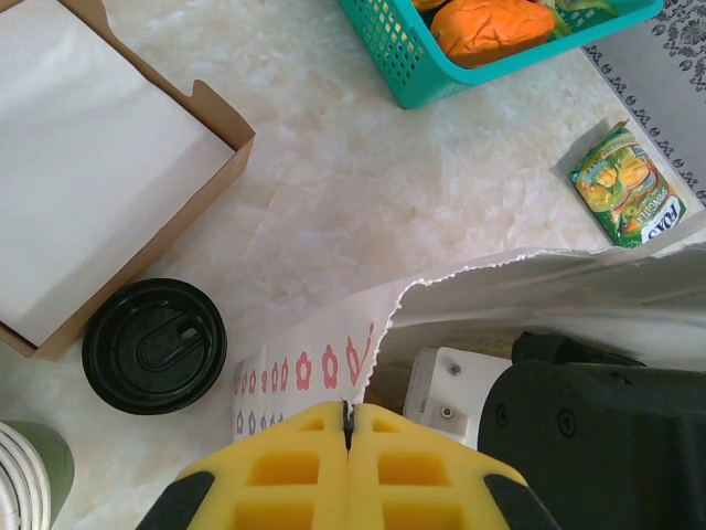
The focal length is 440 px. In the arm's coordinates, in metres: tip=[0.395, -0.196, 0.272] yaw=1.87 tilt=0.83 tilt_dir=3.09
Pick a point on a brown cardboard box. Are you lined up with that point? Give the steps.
Brown cardboard box: at (204, 104)
Going straight down, the gripper lands at: (226, 411)
Gap right in the picture ≈ -0.042 m
Gap up in the picture ≈ 0.226 m
Picture right, in the arm's axes = (cos(yaw), sin(yaw)) = (cos(1.87), sin(1.87)) = (-0.295, 0.956)
Picture up, in the arm's axes = (-sin(yaw), cos(yaw)) = (-0.956, -0.295)
Move = gap right · picture right + gap up · picture up = -0.042 · (-0.295, 0.956) + 0.226 · (-0.956, -0.295) = (-0.204, -0.107) m
Goal = tip + move = (0.395, -0.196) + (-0.204, -0.107) = (0.191, -0.303) m
Distance to move = √((-0.204)² + (-0.107)²) = 0.230 m
Lined up (within 0.02 m)? 0.230 ≥ 0.02, so no
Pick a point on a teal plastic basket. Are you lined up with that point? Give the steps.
Teal plastic basket: at (420, 76)
Going straight down, the gripper lands at: (226, 411)
Gap right in the picture ≈ 0.135 m
Gap up in the picture ≈ 0.284 m
Picture right, in the arm's axes = (cos(yaw), sin(yaw)) = (cos(1.87), sin(1.87)) = (-0.295, 0.956)
Picture up, in the arm's axes = (-sin(yaw), cos(yaw)) = (-0.956, -0.295)
Move = gap right · picture right + gap up · picture up = 0.135 · (-0.295, 0.956) + 0.284 · (-0.956, -0.295) = (-0.311, 0.045) m
Goal = tip + move = (0.395, -0.196) + (-0.311, 0.045) = (0.084, -0.151) m
Distance to move = √((-0.311)² + 0.045²) = 0.314 m
Lined up (within 0.02 m)? 0.314 ≥ 0.02, so no
